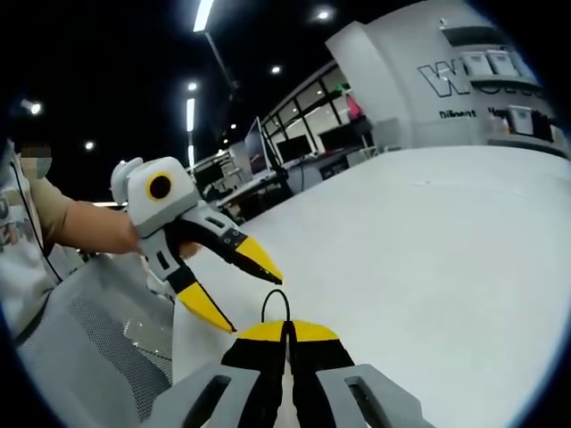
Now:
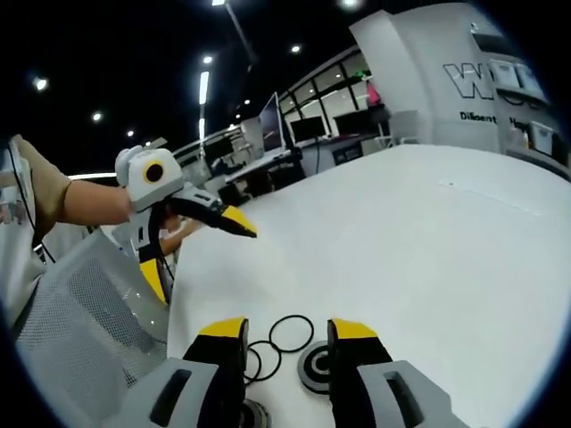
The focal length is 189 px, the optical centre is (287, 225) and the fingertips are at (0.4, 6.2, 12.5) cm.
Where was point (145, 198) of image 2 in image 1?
[151, 220]
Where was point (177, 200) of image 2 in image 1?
[188, 223]
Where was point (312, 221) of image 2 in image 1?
[300, 234]
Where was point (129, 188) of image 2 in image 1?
[130, 209]
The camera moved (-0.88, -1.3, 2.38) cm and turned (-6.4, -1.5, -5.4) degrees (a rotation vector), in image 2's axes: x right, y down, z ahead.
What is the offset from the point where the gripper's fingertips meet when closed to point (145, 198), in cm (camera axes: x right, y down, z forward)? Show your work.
Same point in image 1: (151, 220)
Lens distortion: too large to triangulate
Depth ~ 17.8 cm
Right of the camera ~ -17.0 cm
Down from the camera ~ -3.3 cm
From the fingertips = (right, down, depth) - fingertips = (-17.0, -3.3, 17.8) - (0.4, 6.2, 12.5) = (-17.4, -9.5, 5.3) cm
If I closed now, would that point be between the fingertips? no
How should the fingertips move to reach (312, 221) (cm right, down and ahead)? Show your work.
Same point in image 1: (300, 234)
Lens distortion: small
Without the rotation = (300, 234) rotated by (6.4, 1.5, 5.4) degrees = (305, 214)
Disparity in x = 305 - 312 = -7 px, too small to triangulate
Depth ~ 34.6 cm
Right of the camera = (x - centre x) * depth / focal length = (312 - 287) * 34.6 / 189 = 4.6 cm
Down from the camera = (y - centre y) * depth / focal length = (221 - 225) * 34.6 / 189 = -0.7 cm
From the fingertips = (right, down, depth) - fingertips = (4.6, -0.7, 34.6) - (0.4, 6.2, 12.5) = (4.2, -6.9, 22.1) cm
If I closed now, would that point be between the fingertips? no
